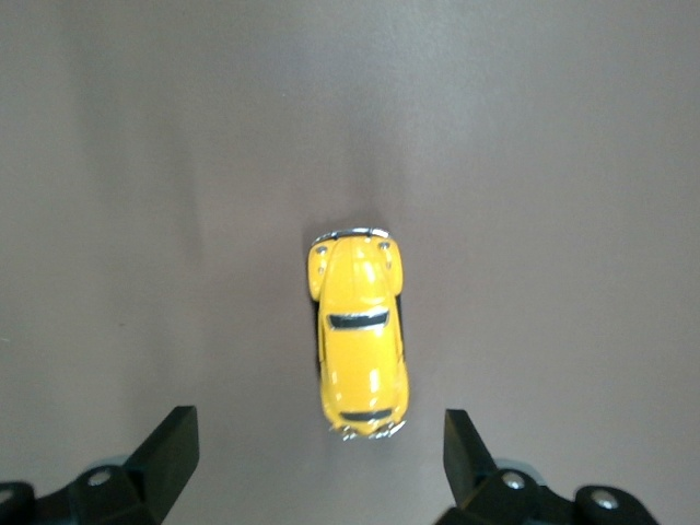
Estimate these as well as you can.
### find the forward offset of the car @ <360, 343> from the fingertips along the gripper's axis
Approx. 37 mm.

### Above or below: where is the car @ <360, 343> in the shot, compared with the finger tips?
Above.

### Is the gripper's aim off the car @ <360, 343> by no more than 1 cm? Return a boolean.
False

